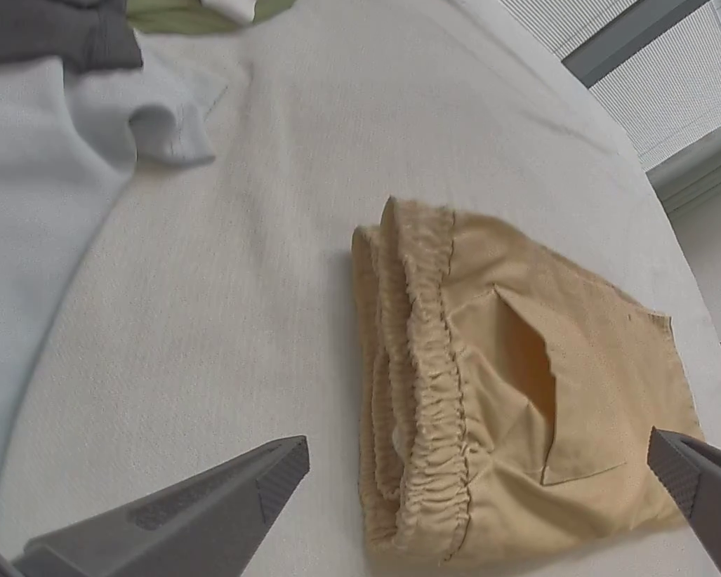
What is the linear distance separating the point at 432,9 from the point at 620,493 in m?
0.577

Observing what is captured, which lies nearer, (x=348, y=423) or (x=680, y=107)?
(x=348, y=423)

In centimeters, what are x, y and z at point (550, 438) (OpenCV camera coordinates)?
(9.3, 8.0, 16.3)

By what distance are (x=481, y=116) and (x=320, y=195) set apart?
0.249m

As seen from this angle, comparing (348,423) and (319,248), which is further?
(319,248)

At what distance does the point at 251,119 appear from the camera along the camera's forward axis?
19.8cm

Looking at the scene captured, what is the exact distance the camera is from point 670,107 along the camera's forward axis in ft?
3.432

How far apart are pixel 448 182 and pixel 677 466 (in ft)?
0.818

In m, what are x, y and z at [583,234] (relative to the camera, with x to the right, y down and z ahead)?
(0.266, -0.065, 0.381)

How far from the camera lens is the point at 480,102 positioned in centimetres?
36.7

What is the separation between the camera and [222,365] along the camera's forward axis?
146mm

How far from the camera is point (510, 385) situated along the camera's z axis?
17.1cm

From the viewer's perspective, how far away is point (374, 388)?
15.8cm

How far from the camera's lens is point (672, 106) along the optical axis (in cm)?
103.4

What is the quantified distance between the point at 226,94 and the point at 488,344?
20.2 cm

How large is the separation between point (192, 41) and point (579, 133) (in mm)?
661

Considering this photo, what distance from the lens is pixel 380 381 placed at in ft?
0.514

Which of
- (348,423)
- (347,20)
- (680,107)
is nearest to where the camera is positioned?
(348,423)

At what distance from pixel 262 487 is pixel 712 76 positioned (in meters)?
1.850

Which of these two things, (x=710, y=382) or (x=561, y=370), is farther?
(x=710, y=382)

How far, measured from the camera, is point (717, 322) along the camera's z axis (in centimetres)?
124.2

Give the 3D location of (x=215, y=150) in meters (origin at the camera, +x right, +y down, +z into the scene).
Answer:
(-0.077, -0.068, 0.180)

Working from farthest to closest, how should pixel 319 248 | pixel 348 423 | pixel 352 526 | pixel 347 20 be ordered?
pixel 347 20 > pixel 319 248 > pixel 348 423 > pixel 352 526
